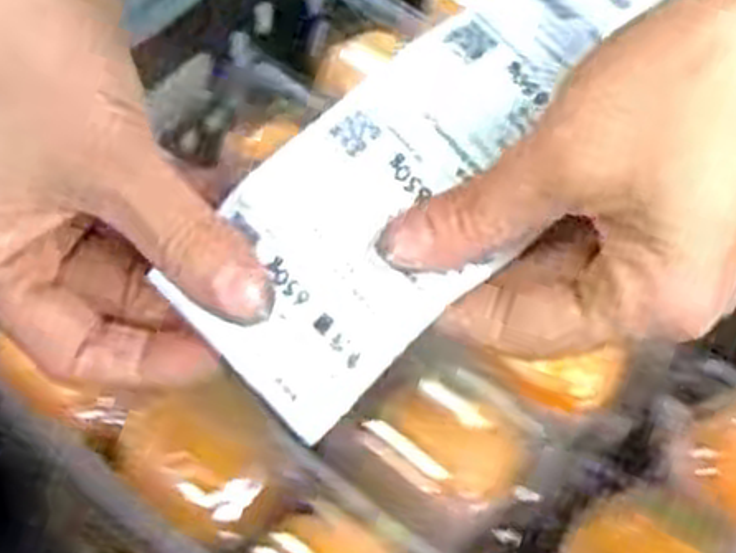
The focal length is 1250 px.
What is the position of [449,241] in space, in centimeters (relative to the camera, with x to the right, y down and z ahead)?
(2.0, -0.8, 30.5)

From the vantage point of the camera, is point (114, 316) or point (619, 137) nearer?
point (619, 137)

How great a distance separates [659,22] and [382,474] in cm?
20.2

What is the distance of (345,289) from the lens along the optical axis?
0.32 metres

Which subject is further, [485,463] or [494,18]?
[485,463]

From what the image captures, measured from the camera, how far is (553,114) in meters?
0.28

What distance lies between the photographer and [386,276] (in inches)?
12.40

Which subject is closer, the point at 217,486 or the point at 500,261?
the point at 500,261

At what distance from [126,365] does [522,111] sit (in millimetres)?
122

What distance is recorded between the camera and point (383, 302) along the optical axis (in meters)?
0.31

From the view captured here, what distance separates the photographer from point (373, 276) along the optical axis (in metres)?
0.32

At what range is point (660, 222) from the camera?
10.86 inches

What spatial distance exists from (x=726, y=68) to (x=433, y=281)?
0.09m

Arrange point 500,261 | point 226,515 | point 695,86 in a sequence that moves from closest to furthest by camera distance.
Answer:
1. point 695,86
2. point 500,261
3. point 226,515

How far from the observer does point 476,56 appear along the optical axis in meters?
0.33

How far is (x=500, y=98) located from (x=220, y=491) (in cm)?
15.9

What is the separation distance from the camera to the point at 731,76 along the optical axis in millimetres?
268

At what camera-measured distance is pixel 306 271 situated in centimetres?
32.1

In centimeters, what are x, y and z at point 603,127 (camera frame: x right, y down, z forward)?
(5.3, -3.3, 27.7)

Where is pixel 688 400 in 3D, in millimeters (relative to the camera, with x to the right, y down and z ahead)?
(113, 44, 440)

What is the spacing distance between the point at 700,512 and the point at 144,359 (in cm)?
20.0

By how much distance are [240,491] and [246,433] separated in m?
0.02

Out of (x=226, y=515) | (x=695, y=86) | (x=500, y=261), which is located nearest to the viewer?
(x=695, y=86)
